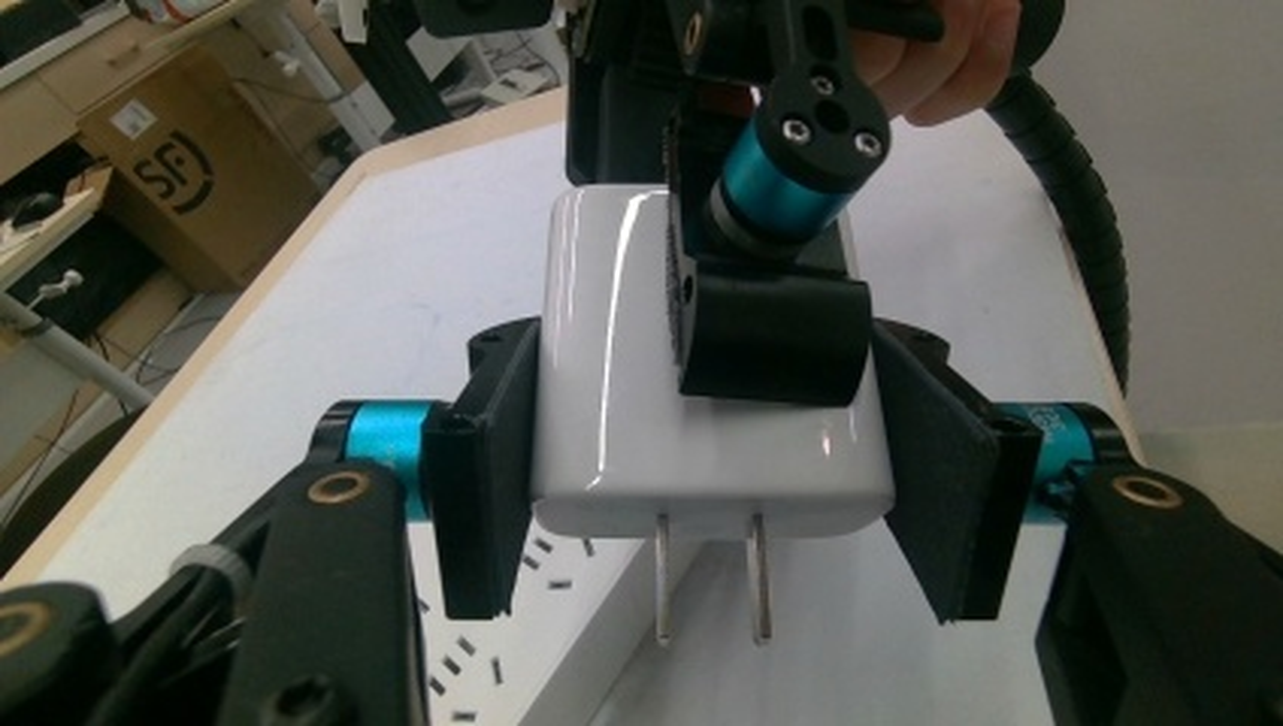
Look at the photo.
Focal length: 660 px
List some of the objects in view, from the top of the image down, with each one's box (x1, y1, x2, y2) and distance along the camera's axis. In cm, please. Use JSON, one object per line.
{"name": "brown cardboard box", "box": [79, 48, 318, 290], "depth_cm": 215.1}
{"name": "white power strip", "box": [412, 523, 654, 726], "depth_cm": 18.6}

